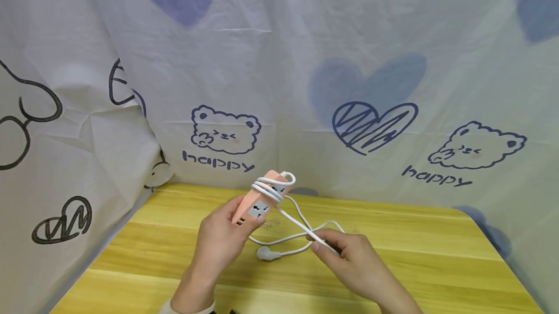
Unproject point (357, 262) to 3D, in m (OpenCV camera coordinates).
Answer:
(0.105, 0.160, 0.302)

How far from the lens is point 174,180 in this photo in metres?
0.741

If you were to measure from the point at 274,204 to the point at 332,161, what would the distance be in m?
0.264

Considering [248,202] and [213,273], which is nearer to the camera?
[213,273]

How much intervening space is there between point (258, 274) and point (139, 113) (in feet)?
1.657

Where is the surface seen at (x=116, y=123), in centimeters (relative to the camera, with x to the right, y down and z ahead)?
(-36.7, -8.4, 48.9)

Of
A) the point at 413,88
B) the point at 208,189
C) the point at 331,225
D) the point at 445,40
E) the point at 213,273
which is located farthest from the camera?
the point at 208,189

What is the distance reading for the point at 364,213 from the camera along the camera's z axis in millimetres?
674

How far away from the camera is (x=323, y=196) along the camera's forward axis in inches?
29.09

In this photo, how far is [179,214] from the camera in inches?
25.19

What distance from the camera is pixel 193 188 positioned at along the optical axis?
73.8 cm

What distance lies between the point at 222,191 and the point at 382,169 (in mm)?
502

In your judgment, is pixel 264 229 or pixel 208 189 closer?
pixel 264 229

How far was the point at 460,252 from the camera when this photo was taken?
57.7 centimetres

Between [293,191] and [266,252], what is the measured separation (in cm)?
26.3

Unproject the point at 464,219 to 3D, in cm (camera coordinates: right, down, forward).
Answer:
(56.3, 21.2, 67.4)

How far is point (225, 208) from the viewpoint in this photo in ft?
1.232

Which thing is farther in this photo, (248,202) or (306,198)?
(306,198)

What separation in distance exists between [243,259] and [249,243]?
0.148 ft

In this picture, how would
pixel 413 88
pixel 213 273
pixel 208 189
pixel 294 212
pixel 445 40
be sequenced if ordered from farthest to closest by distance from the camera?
1. pixel 208 189
2. pixel 294 212
3. pixel 413 88
4. pixel 445 40
5. pixel 213 273

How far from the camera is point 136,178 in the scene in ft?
1.953

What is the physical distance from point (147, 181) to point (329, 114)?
0.581 m

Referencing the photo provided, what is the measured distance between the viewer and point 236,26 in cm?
40.0
